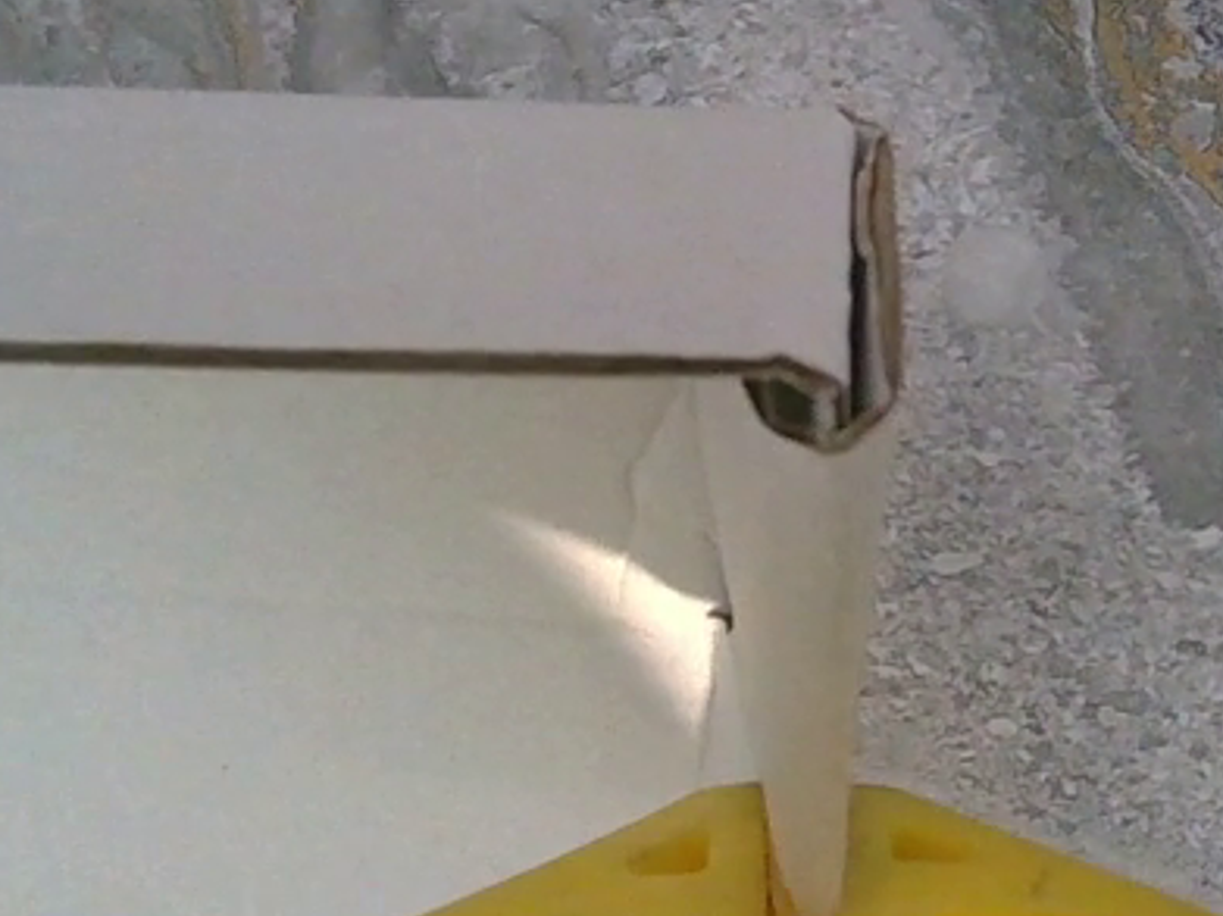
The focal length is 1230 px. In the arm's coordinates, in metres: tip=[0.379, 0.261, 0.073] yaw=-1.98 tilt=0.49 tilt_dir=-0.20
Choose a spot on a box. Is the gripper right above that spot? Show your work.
Box: pixel (329, 498)
Going straight down, the gripper lands at: (851, 699)
Error right in the picture: about -0.055 m
Error up in the picture: about 0.026 m
Picture right, in the arm's axes = (cos(yaw), sin(yaw)) = (cos(-1.98), sin(-1.98)) = (-0.398, -0.917)
Picture up, in the arm's axes = (-sin(yaw), cos(yaw)) = (0.917, -0.398)
Move = error right * picture right + error up * picture up = -0.055 * (-0.398, -0.917) + 0.026 * (0.917, -0.398) = (0.046, 0.040) m
New position = tip + move = (0.379, 0.261) + (0.046, 0.040) = (0.425, 0.301) m
Distance to move = sqrt(0.046^2 + 0.040^2) = 0.061 m
Lined up (within 0.02 m)? 0.061 >= 0.02, so no
